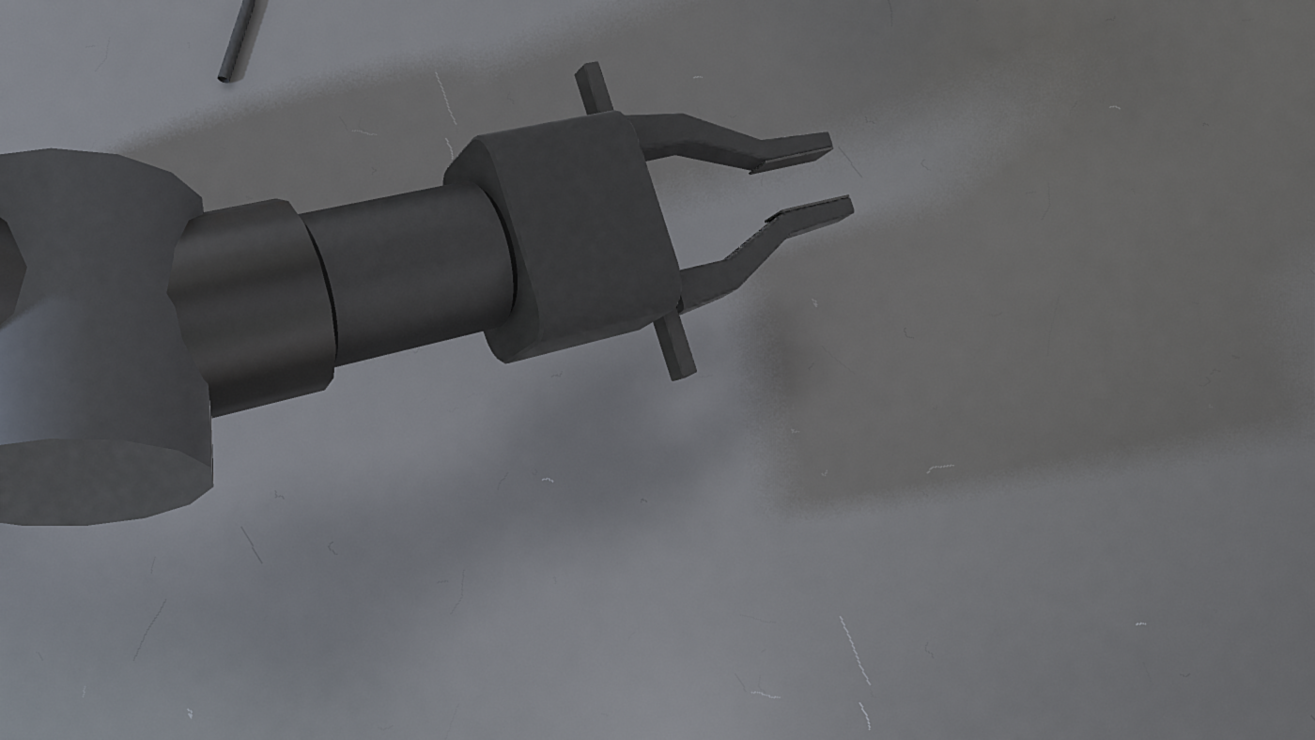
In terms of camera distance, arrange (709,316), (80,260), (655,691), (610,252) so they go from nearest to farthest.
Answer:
1. (80,260)
2. (610,252)
3. (655,691)
4. (709,316)

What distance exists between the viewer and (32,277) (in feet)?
1.420

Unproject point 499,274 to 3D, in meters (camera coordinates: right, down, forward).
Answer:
(-0.050, -0.030, 0.504)

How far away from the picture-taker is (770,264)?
66.6 cm

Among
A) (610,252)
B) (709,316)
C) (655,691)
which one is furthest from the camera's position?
(709,316)

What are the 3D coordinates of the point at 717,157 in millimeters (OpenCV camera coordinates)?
(21, -76, 572)

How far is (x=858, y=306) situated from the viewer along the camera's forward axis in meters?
0.659

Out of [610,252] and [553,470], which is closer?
[610,252]

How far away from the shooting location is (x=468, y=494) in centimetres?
63.2

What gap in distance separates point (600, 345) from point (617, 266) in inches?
5.55

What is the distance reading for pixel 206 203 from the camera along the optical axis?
26.71 inches

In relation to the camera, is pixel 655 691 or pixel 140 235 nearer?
pixel 140 235

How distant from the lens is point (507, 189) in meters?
0.505

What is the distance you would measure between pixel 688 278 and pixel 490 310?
7.4 centimetres

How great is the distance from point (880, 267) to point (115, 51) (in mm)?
348

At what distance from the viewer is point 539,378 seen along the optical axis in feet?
2.129

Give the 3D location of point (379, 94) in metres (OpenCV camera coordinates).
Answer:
(-0.121, -0.120, 0.696)

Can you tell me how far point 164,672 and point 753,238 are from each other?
277mm

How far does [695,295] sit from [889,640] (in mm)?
163

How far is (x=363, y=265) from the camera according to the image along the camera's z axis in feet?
1.586

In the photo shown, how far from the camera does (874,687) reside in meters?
0.604

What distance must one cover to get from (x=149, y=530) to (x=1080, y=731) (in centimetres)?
36.5
